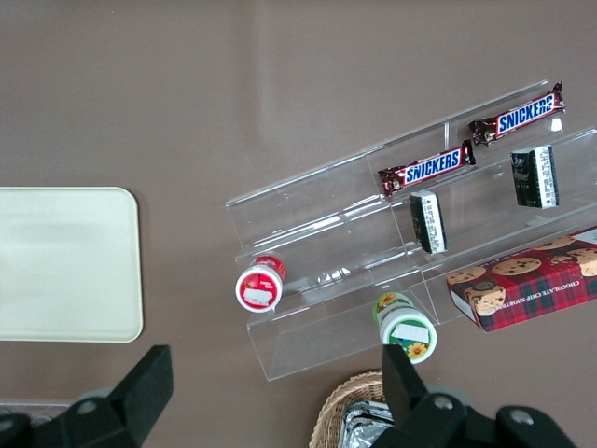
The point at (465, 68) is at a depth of 549 millimetres.
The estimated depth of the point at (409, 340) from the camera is 353 millimetres.
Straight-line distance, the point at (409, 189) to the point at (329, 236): 147 millimetres.
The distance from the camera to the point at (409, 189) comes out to 508 millimetres.
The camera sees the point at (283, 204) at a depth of 579 millimetres.
